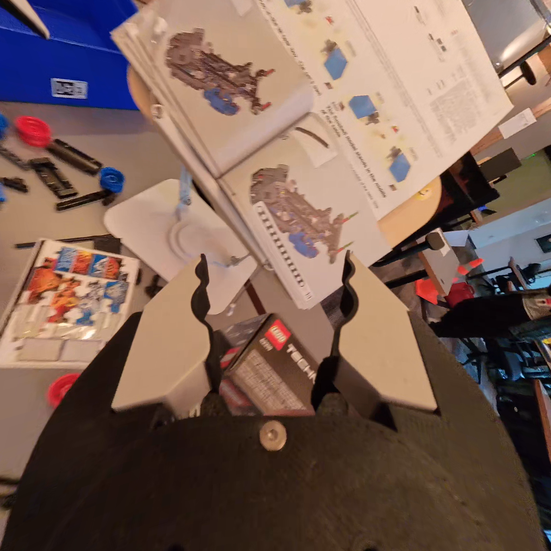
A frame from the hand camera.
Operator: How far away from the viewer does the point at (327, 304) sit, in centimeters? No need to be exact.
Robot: 173 cm
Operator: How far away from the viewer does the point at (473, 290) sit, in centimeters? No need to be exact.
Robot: 343 cm
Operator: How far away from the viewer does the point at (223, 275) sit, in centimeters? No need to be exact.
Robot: 42 cm
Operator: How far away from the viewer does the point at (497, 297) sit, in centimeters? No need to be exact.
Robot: 167 cm
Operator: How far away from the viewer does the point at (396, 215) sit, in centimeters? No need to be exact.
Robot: 28 cm
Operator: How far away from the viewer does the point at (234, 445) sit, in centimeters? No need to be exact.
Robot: 5 cm
